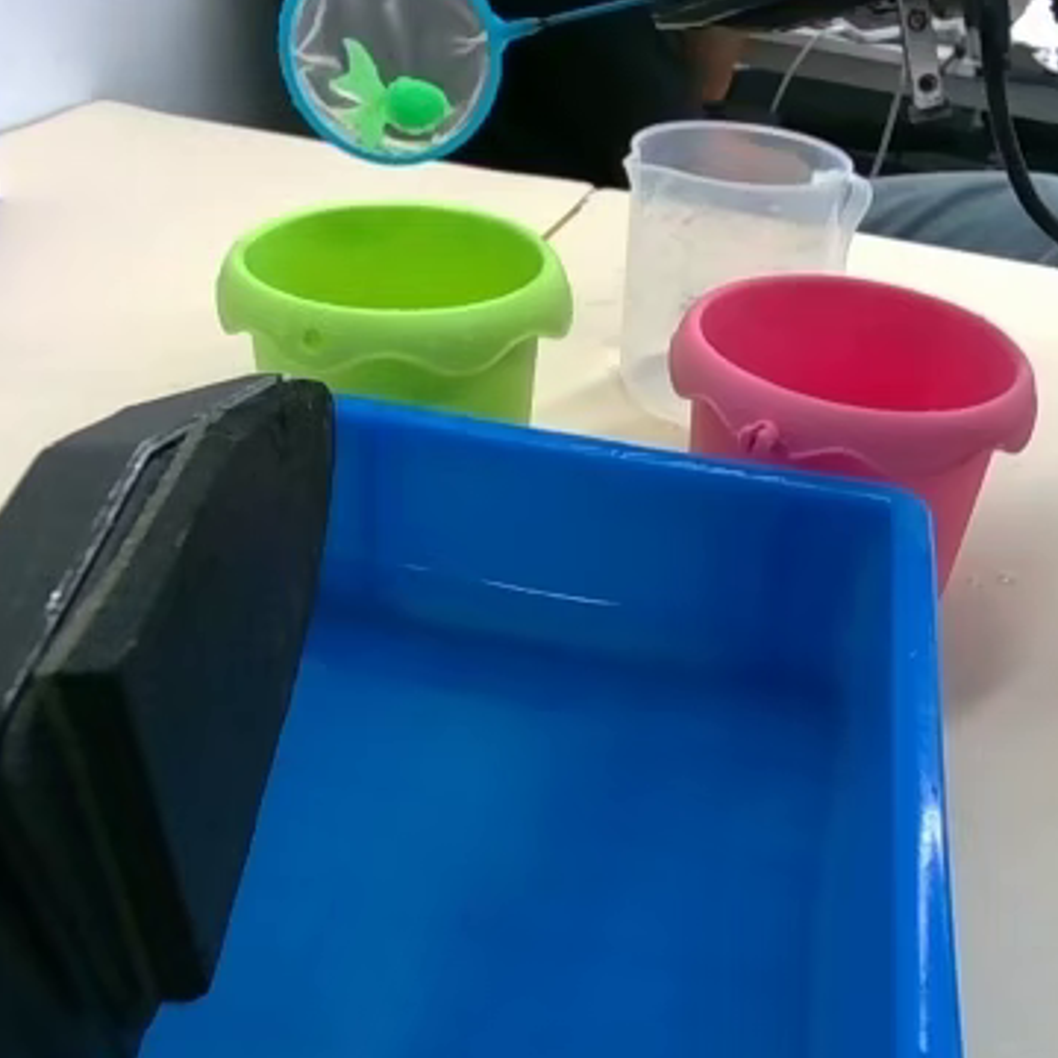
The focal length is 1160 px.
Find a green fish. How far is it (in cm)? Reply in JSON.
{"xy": [409, 107], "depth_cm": 38.3}
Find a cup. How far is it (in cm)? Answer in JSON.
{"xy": [351, 271], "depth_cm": 38.8}
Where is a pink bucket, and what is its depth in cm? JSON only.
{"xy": [836, 374], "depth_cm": 38.2}
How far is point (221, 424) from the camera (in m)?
0.074
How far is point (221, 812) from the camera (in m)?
0.072
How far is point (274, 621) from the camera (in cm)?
8.0
